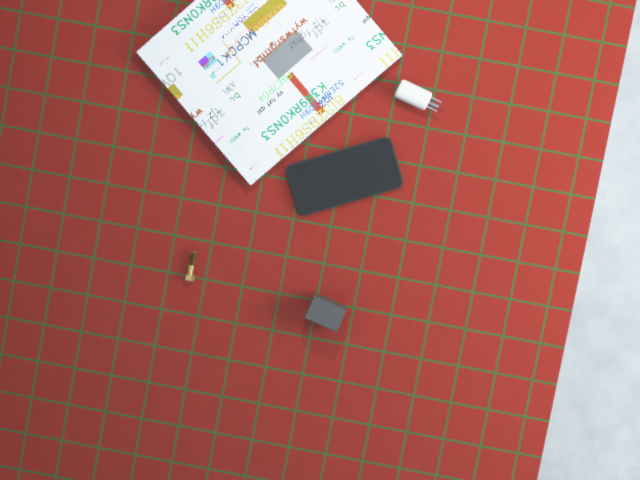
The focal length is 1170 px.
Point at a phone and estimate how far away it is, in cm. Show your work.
Position in the image: (344, 176)
Edge pixels: (291, 191), (397, 160)
Span in pixels = √((397 - 291)² + (191 - 160)²) = 110 px
Real span ≈ 14.6 cm
Depth = focal length × real span / span in pixels = 1170 × 14.6 / 110 = 155.3 cm
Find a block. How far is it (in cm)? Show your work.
Position in the image: (325, 312)
Edge pixels: (310, 305), (342, 319)
Span in pixels = √((342 - 310)² + (319 - 305)²) = 35 px
Real span ≈ 4.5 cm
Depth = focal length × real span / span in pixels = 1170 × 4.5 / 35 = 150.4 cm
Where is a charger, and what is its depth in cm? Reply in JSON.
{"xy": [415, 95], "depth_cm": 151.0}
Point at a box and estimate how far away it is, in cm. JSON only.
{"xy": [266, 70], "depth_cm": 152.2}
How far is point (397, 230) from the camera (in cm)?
155.4
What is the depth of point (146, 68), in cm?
154.6
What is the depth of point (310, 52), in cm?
151.9
